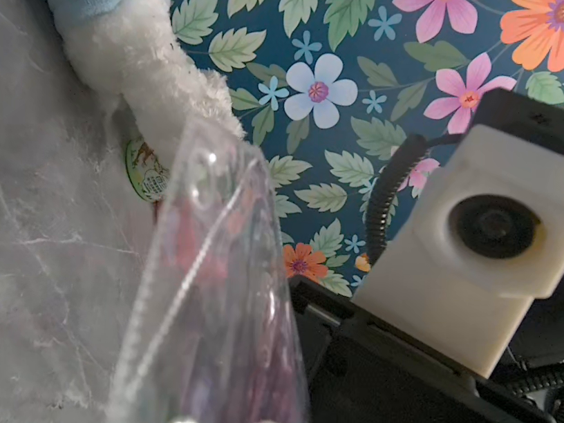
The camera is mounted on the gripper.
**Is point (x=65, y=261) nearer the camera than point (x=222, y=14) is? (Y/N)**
Y.

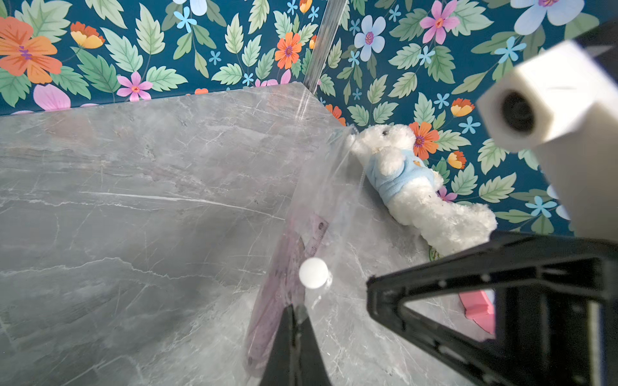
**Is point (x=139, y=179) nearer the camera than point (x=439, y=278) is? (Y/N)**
N.

